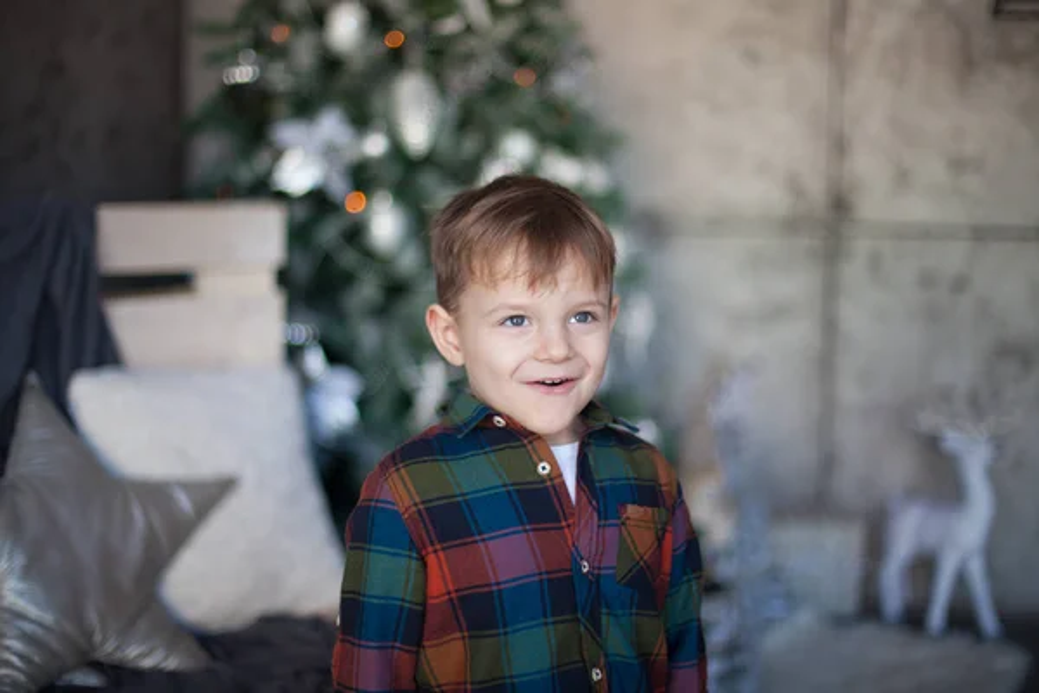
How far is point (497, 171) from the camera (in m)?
2.707
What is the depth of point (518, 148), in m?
2.695
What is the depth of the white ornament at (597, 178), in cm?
289.6
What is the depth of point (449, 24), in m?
2.758
